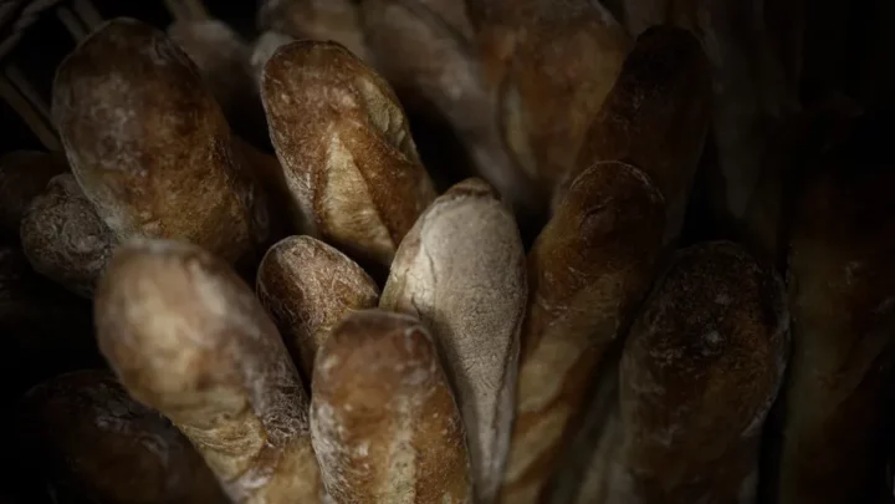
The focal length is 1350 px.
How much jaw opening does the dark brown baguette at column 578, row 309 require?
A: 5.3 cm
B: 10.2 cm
A
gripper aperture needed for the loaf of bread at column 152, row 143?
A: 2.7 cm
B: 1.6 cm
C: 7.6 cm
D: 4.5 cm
C
